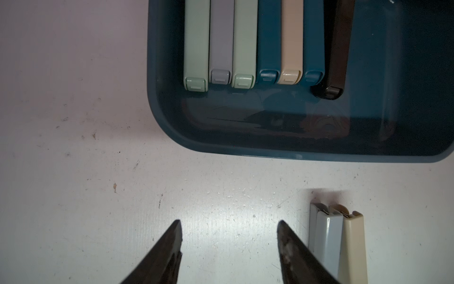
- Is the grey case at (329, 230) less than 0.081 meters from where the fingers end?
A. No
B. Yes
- A
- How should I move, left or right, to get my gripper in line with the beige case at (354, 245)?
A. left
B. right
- B
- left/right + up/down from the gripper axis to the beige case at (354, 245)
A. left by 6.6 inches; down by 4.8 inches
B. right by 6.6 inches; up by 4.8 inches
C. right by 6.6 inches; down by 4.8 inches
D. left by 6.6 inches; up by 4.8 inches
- C
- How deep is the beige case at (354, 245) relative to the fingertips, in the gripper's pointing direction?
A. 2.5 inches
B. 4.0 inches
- A
